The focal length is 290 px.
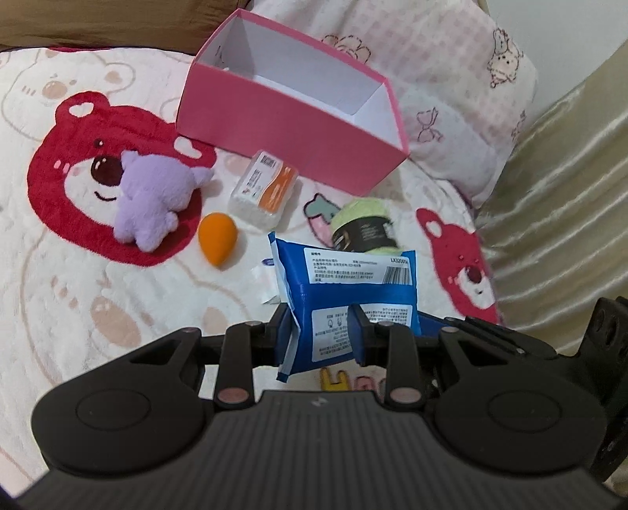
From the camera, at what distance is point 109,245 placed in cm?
22.6

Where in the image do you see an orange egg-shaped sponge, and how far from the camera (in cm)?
(217, 239), 26.3 cm

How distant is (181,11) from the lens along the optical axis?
0.986 ft

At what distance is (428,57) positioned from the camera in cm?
41.8

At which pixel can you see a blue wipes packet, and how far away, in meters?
(346, 275), 0.147 meters

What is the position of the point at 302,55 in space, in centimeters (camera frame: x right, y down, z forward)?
(-1.8, -32.4, 40.0)

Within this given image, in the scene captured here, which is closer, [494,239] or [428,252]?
[428,252]

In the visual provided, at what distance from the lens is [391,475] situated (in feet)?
0.129

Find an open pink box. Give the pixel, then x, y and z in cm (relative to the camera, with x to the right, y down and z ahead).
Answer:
(283, 129), at (-3.5, -14.3, 31.5)

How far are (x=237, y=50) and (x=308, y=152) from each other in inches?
9.55

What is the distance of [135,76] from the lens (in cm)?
30.9

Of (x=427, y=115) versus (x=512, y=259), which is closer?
(x=427, y=115)

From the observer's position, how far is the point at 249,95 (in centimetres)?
27.2

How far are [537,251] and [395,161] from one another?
0.602 meters

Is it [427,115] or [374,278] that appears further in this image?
[427,115]

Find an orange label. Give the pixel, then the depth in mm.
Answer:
(279, 188), 327 mm

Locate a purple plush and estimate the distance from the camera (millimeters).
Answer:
[153, 196], 243 millimeters

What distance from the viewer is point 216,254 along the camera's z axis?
0.864 ft

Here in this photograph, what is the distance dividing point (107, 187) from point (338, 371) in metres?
0.310

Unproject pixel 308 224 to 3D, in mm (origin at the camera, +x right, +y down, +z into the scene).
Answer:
(-7, -38, 361)

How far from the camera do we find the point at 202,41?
35.9cm

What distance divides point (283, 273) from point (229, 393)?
83mm

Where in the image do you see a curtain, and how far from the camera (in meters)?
(558,196), 0.640 meters
